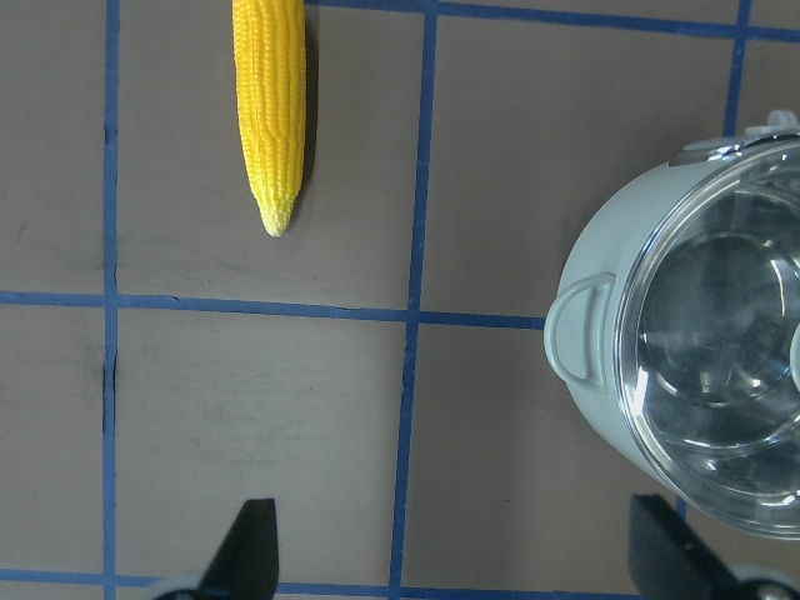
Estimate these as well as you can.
Input: Would the claim 'the corn sits to the left of the lid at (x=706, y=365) from the camera's view' be a mistake?
Output: No.
Input: Starting above the corn, does the gripper need to move left in the image to reach the lid?
Output: No.
